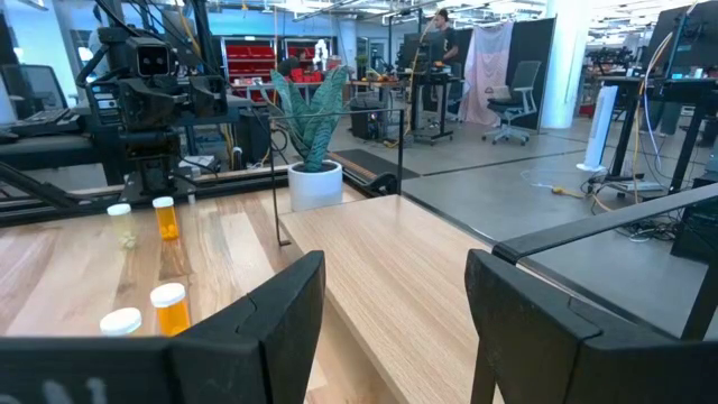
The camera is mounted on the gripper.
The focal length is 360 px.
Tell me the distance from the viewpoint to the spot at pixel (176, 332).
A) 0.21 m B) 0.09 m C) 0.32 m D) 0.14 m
C
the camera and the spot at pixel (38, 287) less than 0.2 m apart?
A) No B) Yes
A
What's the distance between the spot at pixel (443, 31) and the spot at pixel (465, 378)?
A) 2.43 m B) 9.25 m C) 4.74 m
C
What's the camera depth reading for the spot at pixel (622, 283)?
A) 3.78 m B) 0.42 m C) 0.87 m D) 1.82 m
D
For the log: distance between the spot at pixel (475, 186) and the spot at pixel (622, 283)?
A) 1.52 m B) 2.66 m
A
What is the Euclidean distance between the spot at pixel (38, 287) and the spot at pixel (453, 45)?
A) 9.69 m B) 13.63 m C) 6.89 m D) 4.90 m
D
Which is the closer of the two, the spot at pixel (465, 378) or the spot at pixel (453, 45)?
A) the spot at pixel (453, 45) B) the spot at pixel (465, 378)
B
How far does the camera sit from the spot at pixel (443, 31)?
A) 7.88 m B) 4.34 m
B
